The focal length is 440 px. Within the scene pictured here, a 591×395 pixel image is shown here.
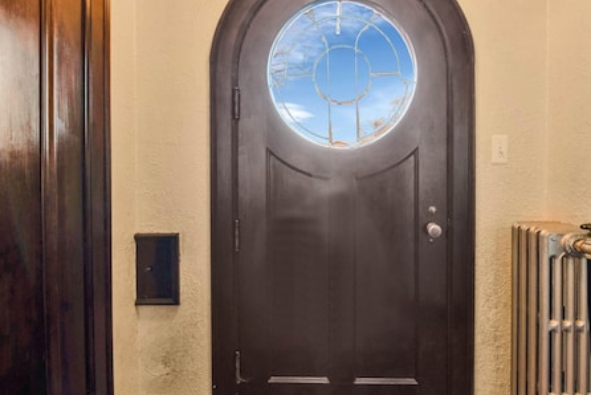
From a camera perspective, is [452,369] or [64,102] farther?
[452,369]

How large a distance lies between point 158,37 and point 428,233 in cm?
145

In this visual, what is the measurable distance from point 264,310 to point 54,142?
1.06 metres

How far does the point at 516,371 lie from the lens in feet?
5.59

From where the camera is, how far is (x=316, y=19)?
1.88 m

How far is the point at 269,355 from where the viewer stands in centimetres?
200

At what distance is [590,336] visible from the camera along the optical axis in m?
1.43

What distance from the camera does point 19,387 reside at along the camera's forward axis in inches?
54.4

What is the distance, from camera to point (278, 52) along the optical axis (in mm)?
1912

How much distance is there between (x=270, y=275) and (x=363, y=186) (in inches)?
22.2

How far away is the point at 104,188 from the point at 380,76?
1.21 metres

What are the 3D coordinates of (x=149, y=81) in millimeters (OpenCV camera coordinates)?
(-630, -506, 1955)

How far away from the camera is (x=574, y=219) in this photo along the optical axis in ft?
5.39

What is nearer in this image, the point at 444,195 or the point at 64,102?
the point at 64,102

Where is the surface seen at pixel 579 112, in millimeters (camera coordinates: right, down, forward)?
(1081, -324, 1582)

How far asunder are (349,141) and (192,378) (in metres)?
1.25

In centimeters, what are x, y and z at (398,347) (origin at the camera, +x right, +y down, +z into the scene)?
(46, 66, 195)

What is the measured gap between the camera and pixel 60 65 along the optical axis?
1.48 meters

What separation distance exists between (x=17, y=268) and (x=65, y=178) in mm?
320

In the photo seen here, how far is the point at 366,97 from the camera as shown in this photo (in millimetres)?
1884

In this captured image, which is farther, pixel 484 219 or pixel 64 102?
pixel 484 219
